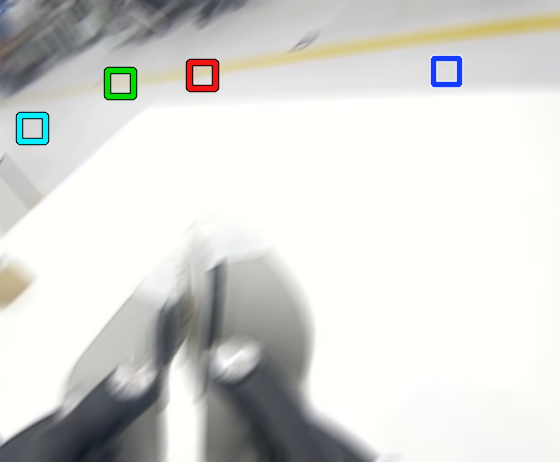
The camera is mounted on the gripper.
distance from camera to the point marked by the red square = 10.3 ft.
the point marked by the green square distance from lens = 12.9 ft.
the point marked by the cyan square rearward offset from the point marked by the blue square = 7.1 ft.
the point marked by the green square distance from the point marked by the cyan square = 3.5 ft.
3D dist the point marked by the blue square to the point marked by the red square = 5.7 ft.
